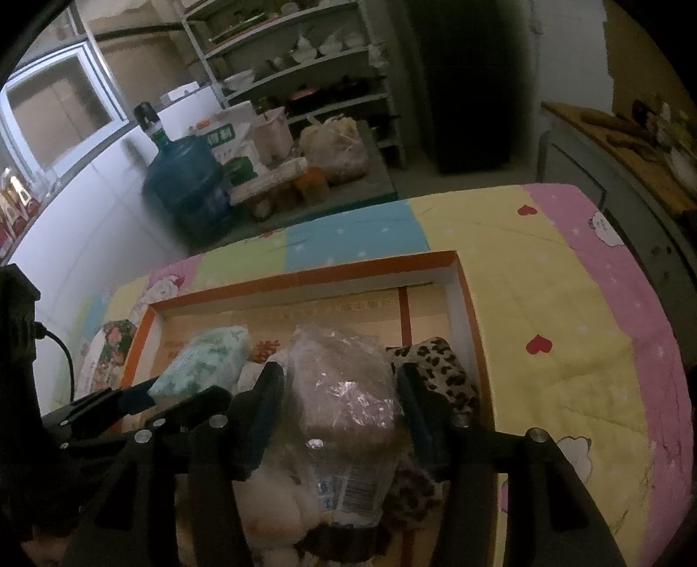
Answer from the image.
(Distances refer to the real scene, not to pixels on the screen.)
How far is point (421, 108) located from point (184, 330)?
177.8 cm
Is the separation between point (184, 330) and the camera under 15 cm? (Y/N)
N
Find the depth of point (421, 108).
134.0 cm
